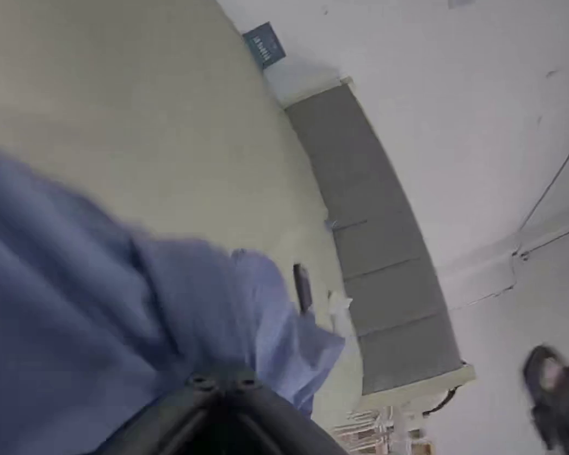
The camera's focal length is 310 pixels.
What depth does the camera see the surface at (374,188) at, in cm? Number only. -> 99
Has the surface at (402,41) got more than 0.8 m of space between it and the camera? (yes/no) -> yes
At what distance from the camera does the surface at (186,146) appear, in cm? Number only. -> 28
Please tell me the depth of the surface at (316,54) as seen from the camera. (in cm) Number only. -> 118
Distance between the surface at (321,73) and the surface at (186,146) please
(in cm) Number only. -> 119
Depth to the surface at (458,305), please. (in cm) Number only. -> 354
